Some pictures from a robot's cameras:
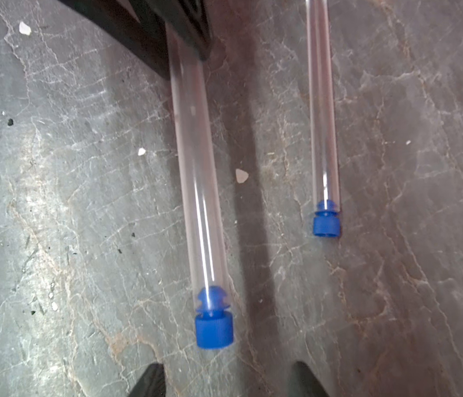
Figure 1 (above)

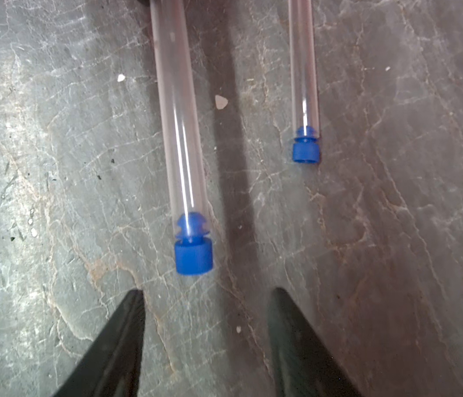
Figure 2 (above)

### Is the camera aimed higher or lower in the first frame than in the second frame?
higher

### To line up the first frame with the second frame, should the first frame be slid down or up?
up

